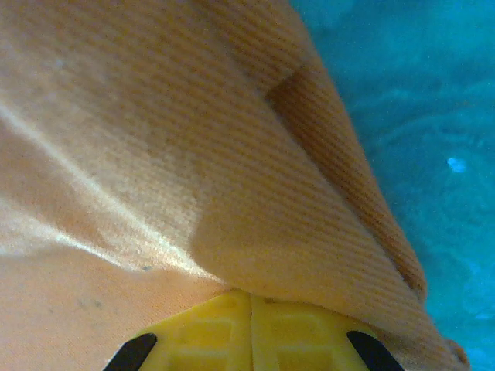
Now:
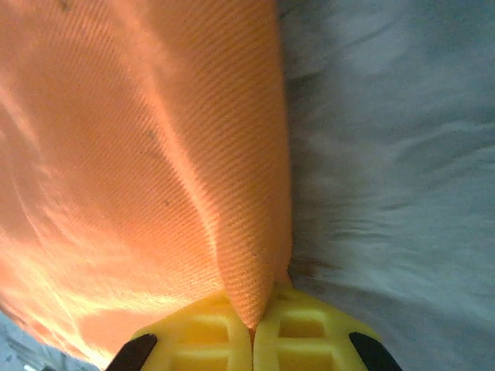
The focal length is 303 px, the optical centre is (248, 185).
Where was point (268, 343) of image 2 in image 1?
on the gripper
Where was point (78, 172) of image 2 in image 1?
out of view
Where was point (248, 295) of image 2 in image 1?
moved
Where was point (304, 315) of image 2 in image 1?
moved
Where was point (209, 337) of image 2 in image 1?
moved
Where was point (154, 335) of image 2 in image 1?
on the gripper
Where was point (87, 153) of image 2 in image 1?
out of view
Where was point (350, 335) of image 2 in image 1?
on the gripper
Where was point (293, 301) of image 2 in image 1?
on the gripper
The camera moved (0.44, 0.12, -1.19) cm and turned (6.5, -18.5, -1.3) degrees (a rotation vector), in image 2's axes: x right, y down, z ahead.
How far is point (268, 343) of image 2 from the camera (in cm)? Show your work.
Same point in image 1: it moves with the camera, so can't triangulate
Estimated depth ~ 6.0 cm
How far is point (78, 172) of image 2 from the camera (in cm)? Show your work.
Same point in image 1: out of view, so can't triangulate
Estimated depth ~ 13.9 cm
